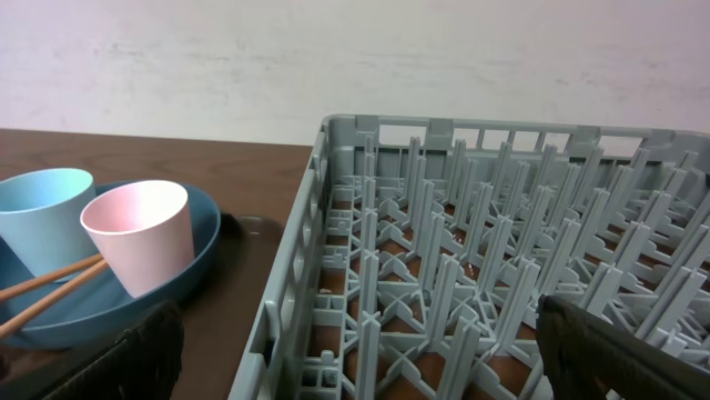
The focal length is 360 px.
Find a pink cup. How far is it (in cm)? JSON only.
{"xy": [159, 237], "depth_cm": 26.5}
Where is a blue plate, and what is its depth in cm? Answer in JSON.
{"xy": [62, 326], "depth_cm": 23.1}
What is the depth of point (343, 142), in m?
0.447
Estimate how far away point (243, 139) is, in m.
0.617
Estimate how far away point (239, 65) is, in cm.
55.4
